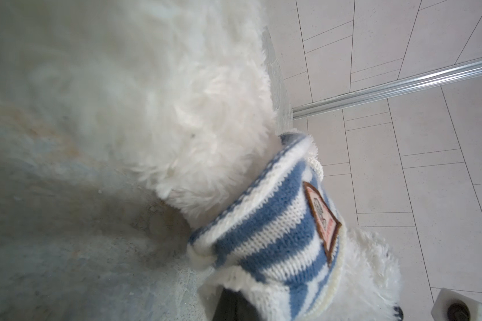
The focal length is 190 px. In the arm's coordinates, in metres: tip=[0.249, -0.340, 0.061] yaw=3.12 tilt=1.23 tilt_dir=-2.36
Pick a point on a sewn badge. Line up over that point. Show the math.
Sewn badge: at (327, 223)
Going straight down, the gripper lands at: (233, 291)
Gap right in the image ≈ 0.016 m
Gap up in the image ≈ 0.030 m
Image right, in the arm's axes = (cos(yaw), sin(yaw)) = (cos(3.12), sin(3.12)) = (-1.000, 0.022)
Image up, in the arm's axes = (-sin(yaw), cos(yaw)) = (-0.022, -1.000)
Move = gap right × image right + gap up × image up = 0.016 × (-1.000, 0.022) + 0.030 × (-0.022, -1.000) = (-0.017, -0.030) m
New position = tip + move = (0.249, -0.340) + (-0.017, -0.030) = (0.232, -0.370) m
Distance to move = √((-0.017)² + (-0.030)²) = 0.034 m
Lined up to begin with (within 0.02 m)? 0.034 ≥ 0.02, so no
